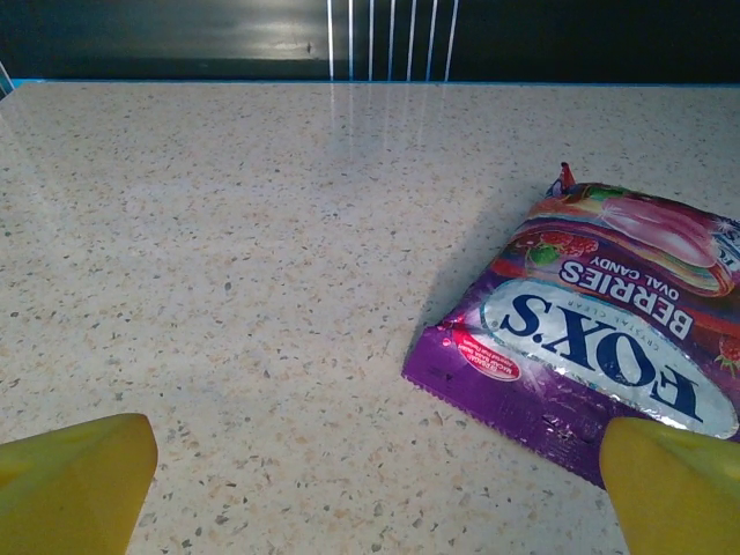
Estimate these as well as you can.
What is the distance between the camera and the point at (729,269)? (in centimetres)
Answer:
19.2 cm
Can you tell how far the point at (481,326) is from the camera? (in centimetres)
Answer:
18.4 cm
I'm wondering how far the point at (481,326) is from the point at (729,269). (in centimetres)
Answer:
11.2 cm
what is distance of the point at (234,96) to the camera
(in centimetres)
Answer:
37.9 cm
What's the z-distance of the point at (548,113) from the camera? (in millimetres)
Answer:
369 mm
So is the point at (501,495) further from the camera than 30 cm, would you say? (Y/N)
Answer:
N
